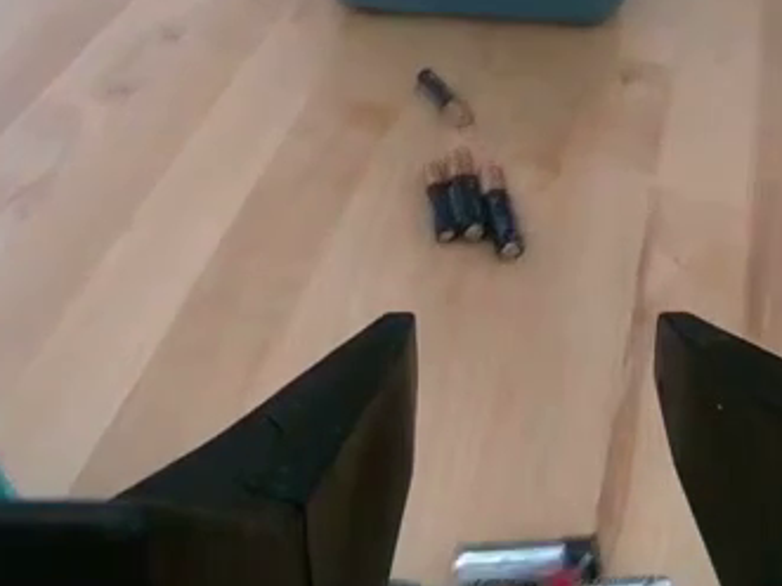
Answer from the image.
Query: Hey, is the thin dark battery @ (502, 223) within 6 in of your fingertips right now? True or false?
Result: False.
